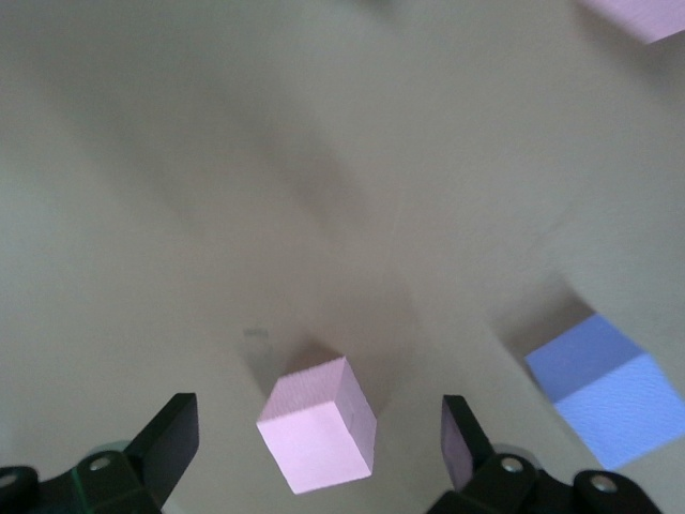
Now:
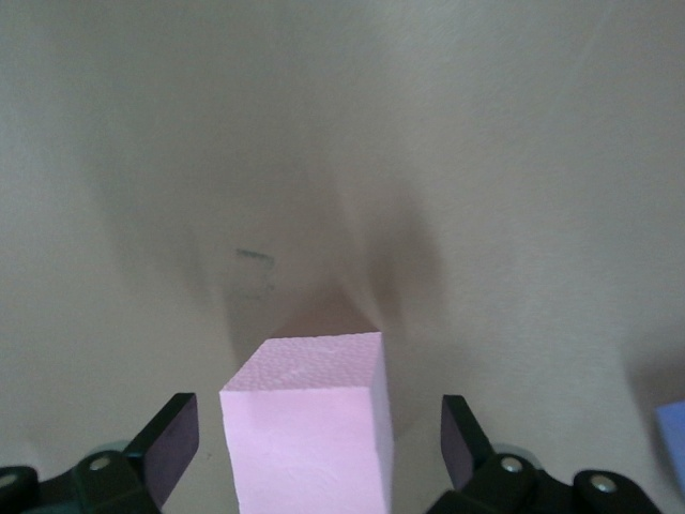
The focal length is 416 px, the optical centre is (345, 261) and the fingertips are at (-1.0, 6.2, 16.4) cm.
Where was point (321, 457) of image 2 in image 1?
[318, 445]
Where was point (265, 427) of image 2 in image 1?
[288, 436]
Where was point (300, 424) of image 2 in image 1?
[302, 431]
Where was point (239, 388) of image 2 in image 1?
[266, 419]
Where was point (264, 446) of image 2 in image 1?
[290, 445]
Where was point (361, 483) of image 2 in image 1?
[348, 452]
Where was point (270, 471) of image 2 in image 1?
[294, 460]
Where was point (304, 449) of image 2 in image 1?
[308, 443]
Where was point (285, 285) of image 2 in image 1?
[279, 345]
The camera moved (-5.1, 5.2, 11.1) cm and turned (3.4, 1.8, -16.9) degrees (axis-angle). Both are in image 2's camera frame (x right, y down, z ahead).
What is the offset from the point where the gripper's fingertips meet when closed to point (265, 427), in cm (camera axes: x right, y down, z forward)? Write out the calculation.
In image 1: (288, 436)
Lens distortion: small
With the camera's turn undone = (288, 436) rotated by (-3.4, -1.8, 16.9) degrees = (219, 440)
Parallax in x = 219 - 265 = -46 px
Pixels from centre = 219 - 345 = -126 px
Depth = (focal length * move right - pixels from centre * move ahead) / parallax = (416 * (-5.1) - (-126) * 11.1) / (-46) = (-2121.6 - (-1398.6)) / (-46) = -723 / (-46) = 15.7 cm
Right of the camera = (x - centre x) * depth / focal length = (265 - 345) * 15.7 / 416 = -3.0 cm
Down from the camera = (y - centre y) * depth / focal length = (427 - 261) * 15.7 / 416 = 6.3 cm
Offset = (right, down, depth) - fingertips = (-3.0, 6.3, 15.7) - (-1.0, 6.2, 16.4) = (-2.0, 0.1, -0.7) cm
If I closed now, would that point be between the fingertips? maybe
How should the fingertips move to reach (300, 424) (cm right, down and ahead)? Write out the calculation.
In image 1: (302, 431)
Lens distortion: small
With the camera's turn undone = (302, 431) rotated by (-3.4, -1.8, 16.9) degrees = (235, 439)
Parallax in x = 235 - 300 = -65 px
Pixels from centre = 235 - 345 = -110 px
Depth = (focal length * move right - pixels from centre * move ahead) / parallax = (416 * (-5.1) - (-110) * 11.1) / (-65) = (-2121.6 - (-1221)) / (-65) = -900.6 / (-65) = 13.9 cm
Right of the camera = (x - centre x) * depth / focal length = (300 - 345) * 13.9 / 416 = -1.5 cm
Down from the camera = (y - centre y) * depth / focal length = (424 - 261) * 13.9 / 416 = 5.4 cm
Offset = (right, down, depth) - fingertips = (-1.5, 5.4, 13.9) - (-1.0, 6.2, 16.4) = (-0.5, -0.8, -2.5) cm
If I closed now, would that point be between the fingertips? maybe
